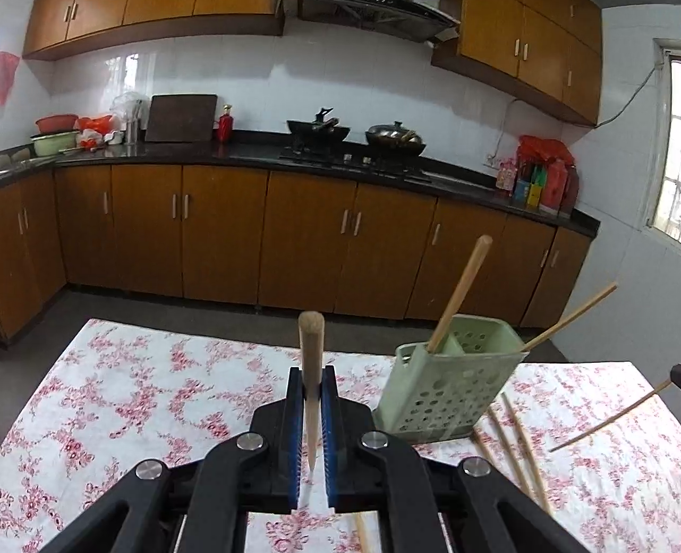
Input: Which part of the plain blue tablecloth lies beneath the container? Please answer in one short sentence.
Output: The tablecloth is not plain blue; it is white with a pinkish-red floral pattern.
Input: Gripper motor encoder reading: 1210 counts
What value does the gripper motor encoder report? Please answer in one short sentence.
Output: The gripper motor encoder reports 1210 counts.
Input: From where this photo was taken, how far away is the pale green perforated utensil holder at x=447, y=380?
Output: ~29.0 cm
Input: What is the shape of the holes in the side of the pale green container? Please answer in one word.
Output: Round
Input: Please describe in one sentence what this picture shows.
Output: A black gripper holds a wooden stick above a table covered with a floral cloth, beside a pale green container and other sticks, with wooden kitchen cabinets and a dark countertop in the background.
